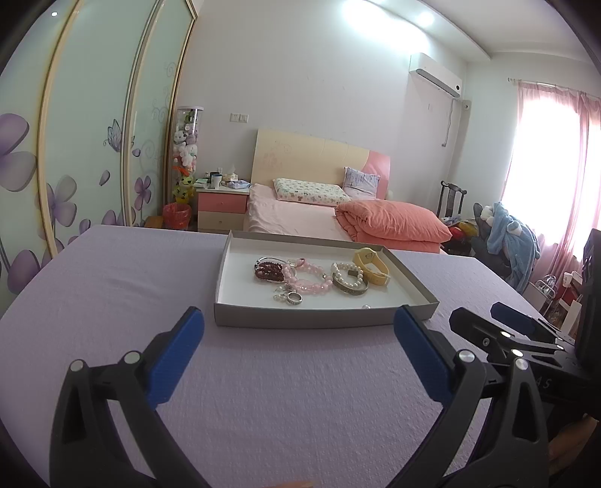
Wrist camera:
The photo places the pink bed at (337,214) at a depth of 1.69 meters.
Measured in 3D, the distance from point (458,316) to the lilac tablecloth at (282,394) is 0.17 meters.
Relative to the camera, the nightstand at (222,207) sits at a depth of 1.91 meters.
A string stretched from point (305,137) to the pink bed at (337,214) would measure 0.94 meters.
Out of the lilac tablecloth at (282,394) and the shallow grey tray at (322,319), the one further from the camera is the shallow grey tray.
